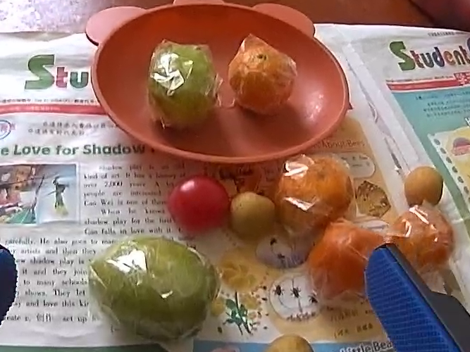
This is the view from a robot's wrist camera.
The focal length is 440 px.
### In this photo, which way must the red tomato at [198, 203] travel vertically to reach the orange plate at [233, 136]: up or down?
A) up
B) down
A

### Does the red tomato at [198, 203] come in narrower than 1 cm?
A) No
B) Yes
A

